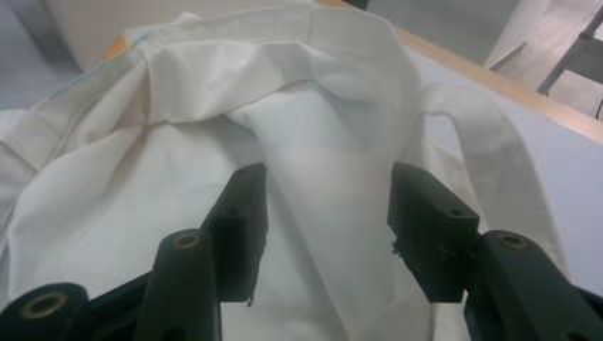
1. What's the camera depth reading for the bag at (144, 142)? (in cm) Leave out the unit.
23.3
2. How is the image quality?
Soft and slightly blurry
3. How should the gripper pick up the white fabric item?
Pinch a raised fold or the strap between the fingers and lift slowly so the fabric doesn't slip.
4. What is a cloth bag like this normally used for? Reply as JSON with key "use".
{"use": "carrying items"}
